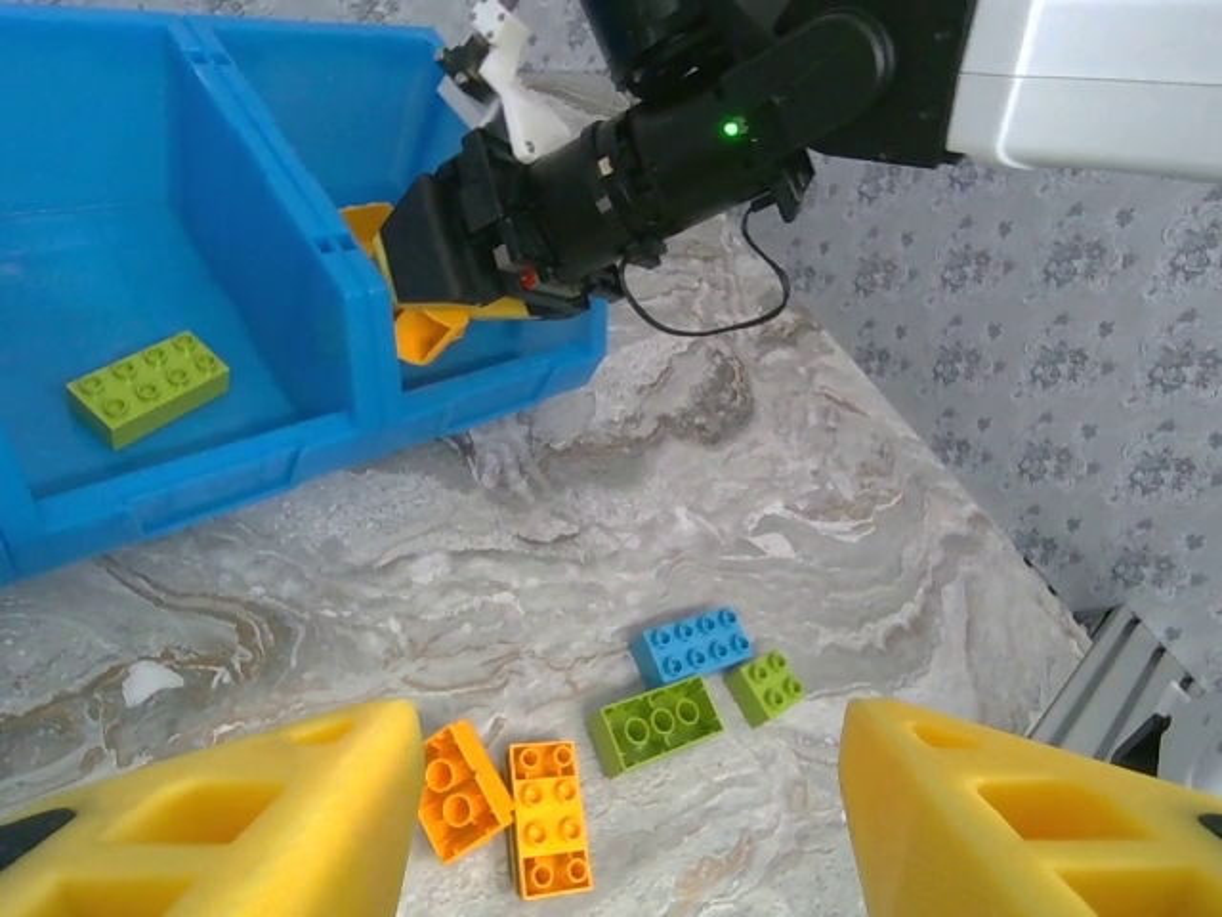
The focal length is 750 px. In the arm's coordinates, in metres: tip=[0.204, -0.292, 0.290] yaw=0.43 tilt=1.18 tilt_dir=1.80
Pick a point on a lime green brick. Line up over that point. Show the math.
Lime green brick: at (146, 390)
Spot straight below the gripper: below the image
Error right in the image ≈ -0.144 m
Error up in the image ≈ 0.221 m
Image right, in the arm's axes = (cos(yaw), sin(yaw)) = (cos(0.43), sin(0.43)) = (0.909, 0.417)
Image up, in the arm's axes = (-sin(yaw), cos(yaw)) = (-0.417, 0.909)
Move = error right · image right + error up · image up = -0.144 · (0.909, 0.417) + 0.221 · (-0.417, 0.909) = (-0.223, 0.141) m
Target = tip + move = (0.204, -0.292) + (-0.223, 0.141) = (-0.019, -0.151) m
Distance to move = √((-0.223)² + 0.141²) = 0.264 m
Lined up to begin with (within 0.02 m)? 0.264 ≥ 0.02, so no
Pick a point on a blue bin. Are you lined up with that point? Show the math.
Blue bin: at (184, 153)
Spot straight below the gripper: below the image
Error right in the image ≈ -0.174 m
Error up in the image ≈ 0.356 m
Image right, in the arm's axes = (cos(yaw), sin(yaw)) = (cos(0.43), sin(0.43)) = (0.909, 0.417)
Image up, in the arm's axes = (-sin(yaw), cos(yaw)) = (-0.417, 0.909)
Move = error right · image right + error up · image up = -0.174 · (0.909, 0.417) + 0.356 · (-0.417, 0.909) = (-0.307, 0.251) m
Target = tip + move = (0.204, -0.292) + (-0.307, 0.251) = (-0.103, -0.041) m
Distance to move = √((-0.307)² + 0.251²) = 0.397 m
Lined up (within 0.02 m)? 0.397 ≥ 0.02, so no
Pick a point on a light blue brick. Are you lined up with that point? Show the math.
Light blue brick: at (701, 644)
Spot straight below the gripper: below the image
Error right in the image ≈ 0.159 m
Error up in the image ≈ 0.154 m
Image right, in the arm's axes = (cos(yaw), sin(yaw)) = (cos(0.43), sin(0.43)) = (0.909, 0.417)
Image up, in the arm's axes = (-sin(yaw), cos(yaw)) = (-0.417, 0.909)
Move = error right · image right + error up · image up = 0.159 · (0.909, 0.417) + 0.154 · (-0.417, 0.909) = (0.080, 0.206) m
Target = tip + move = (0.204, -0.292) + (0.080, 0.206) = (0.284, -0.086) m
Distance to move = √(0.080² + 0.206²) = 0.221 m
Lined up (within 0.02 m)? 0.221 ≥ 0.02, so no
